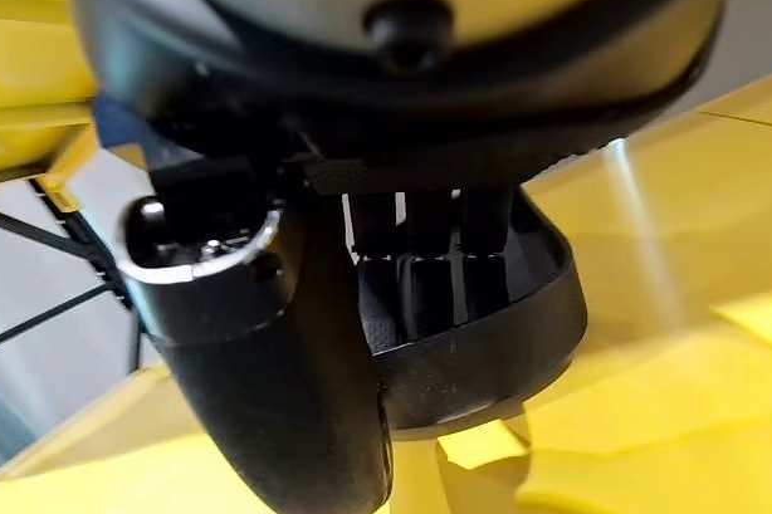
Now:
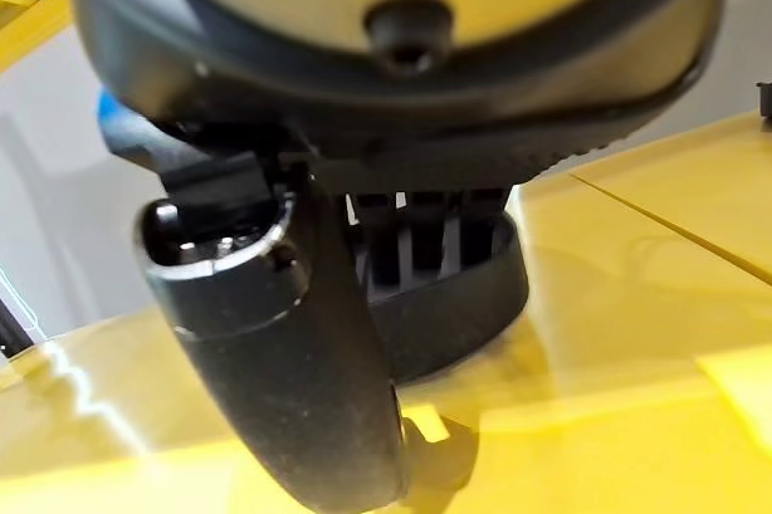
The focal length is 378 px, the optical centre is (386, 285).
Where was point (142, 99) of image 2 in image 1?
on the gripper
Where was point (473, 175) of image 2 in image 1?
on the gripper
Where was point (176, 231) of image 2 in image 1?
on the gripper
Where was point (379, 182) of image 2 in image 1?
on the gripper
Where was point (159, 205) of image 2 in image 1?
on the gripper
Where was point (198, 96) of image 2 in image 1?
on the gripper
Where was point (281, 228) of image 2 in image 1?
moved
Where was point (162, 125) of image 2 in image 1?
on the gripper
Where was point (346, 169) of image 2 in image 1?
on the gripper
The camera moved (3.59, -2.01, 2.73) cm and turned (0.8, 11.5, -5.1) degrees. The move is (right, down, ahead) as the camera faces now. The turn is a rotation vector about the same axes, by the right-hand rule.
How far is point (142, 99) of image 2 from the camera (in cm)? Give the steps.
In image 1: it moves with the camera, so can't triangulate
Depth by eye ~ 5.1 cm
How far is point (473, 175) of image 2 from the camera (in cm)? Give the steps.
In image 1: it moves with the camera, so can't triangulate
Depth by eye ~ 6.8 cm
